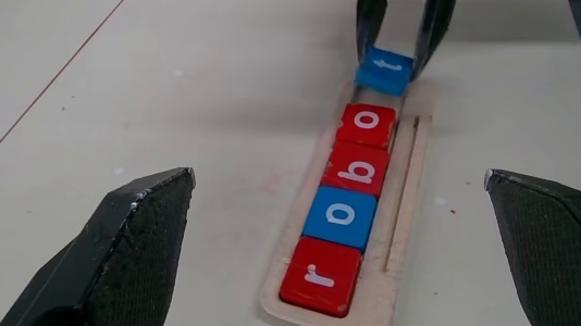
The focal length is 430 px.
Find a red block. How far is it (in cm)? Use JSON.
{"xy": [319, 280], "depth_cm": 19.2}
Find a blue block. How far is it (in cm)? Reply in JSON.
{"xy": [341, 215], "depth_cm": 21.3}
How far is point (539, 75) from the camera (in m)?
0.28
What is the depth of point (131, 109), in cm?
28.1
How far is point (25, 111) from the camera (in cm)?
28.9
